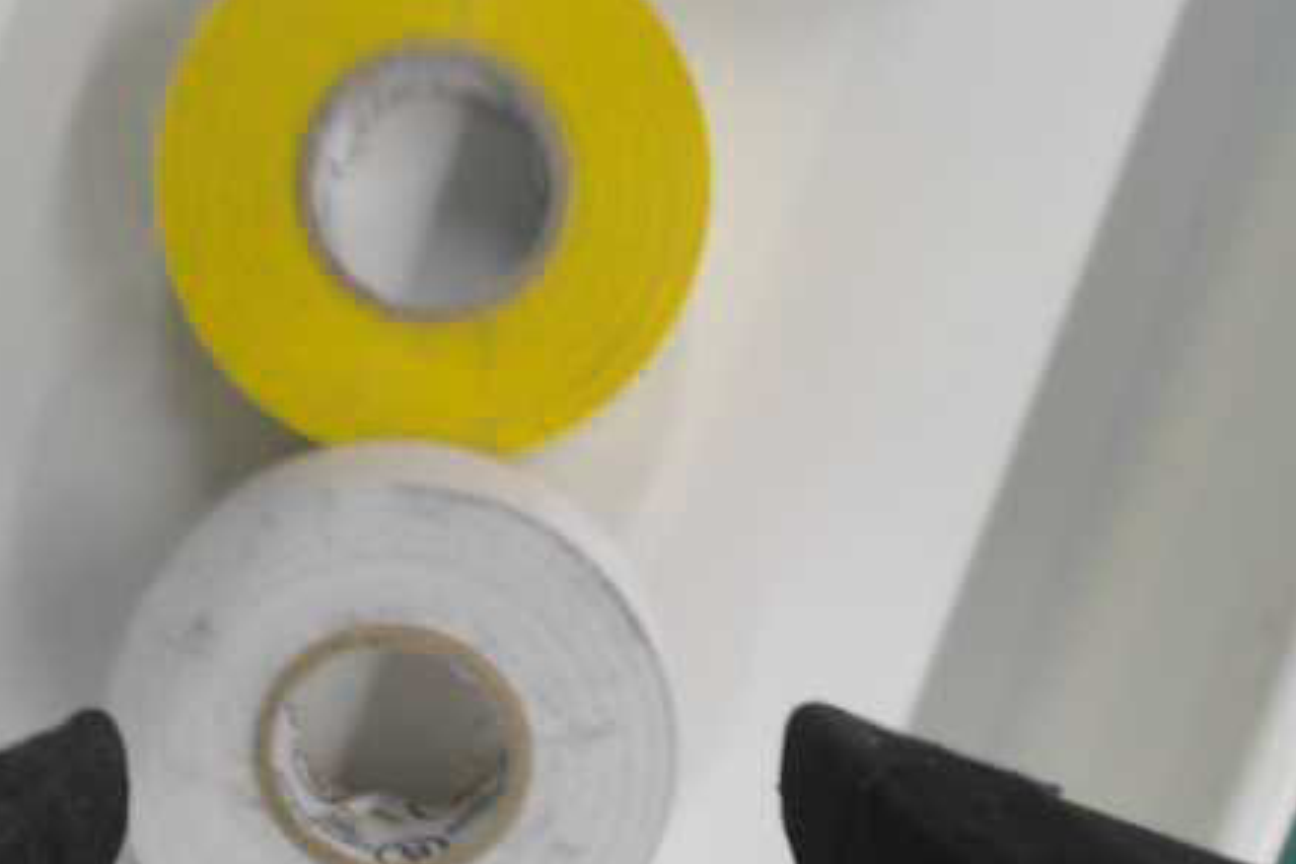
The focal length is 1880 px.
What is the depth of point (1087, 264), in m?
0.266
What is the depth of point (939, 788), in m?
0.136
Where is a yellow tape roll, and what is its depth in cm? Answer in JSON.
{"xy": [498, 374], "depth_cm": 25.0}
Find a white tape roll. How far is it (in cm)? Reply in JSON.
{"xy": [395, 702], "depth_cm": 27.5}
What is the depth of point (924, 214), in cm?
26.6
